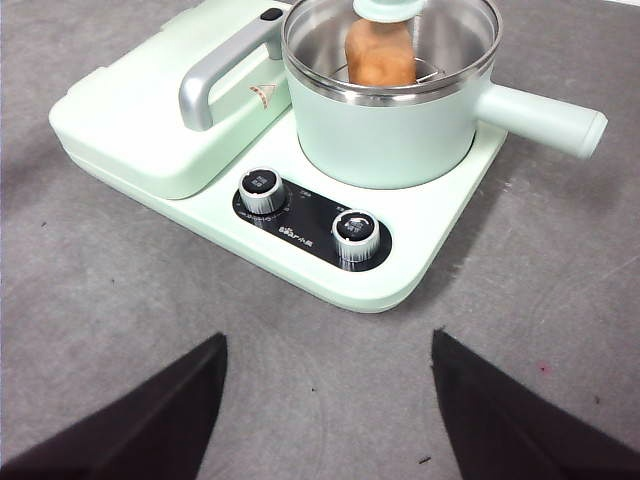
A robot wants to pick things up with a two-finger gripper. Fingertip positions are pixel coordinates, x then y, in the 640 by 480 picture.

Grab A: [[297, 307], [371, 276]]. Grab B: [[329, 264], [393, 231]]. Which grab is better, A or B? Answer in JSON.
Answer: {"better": "B", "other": "misses"}

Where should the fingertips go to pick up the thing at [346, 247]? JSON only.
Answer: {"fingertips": [[317, 240], [394, 239]]}

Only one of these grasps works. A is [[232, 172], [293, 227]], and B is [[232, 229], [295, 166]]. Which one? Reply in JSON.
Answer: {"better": "A", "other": "blocked"}

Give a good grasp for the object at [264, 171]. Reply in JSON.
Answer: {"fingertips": [[242, 168], [291, 227]]}

